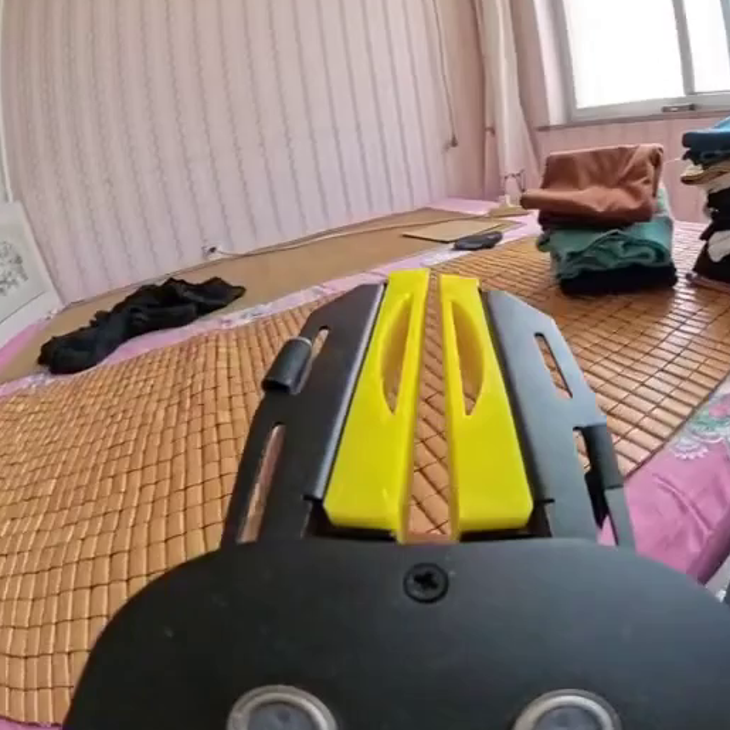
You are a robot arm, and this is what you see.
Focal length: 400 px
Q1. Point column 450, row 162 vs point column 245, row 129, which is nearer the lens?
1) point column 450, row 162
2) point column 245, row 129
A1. 2

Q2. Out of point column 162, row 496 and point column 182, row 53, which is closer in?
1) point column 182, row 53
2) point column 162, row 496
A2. 2

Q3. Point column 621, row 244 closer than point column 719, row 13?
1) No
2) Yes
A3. 2

